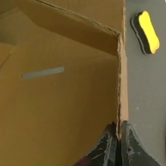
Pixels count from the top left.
how far is the surface at (135, 23) from the box at (36, 108) in real life
[centimeters] Answer: 30.9
how far is the surface at (131, 81) from the surface at (58, 86) in real life
[centimeters] Answer: 28.3
how far is the surface at (154, 4) from the surface at (83, 111) in real life
[centimeters] Answer: 42.6
how far is the surface at (114, 161) from the surface at (5, 1) in real life
[centimeters] Answer: 23.4
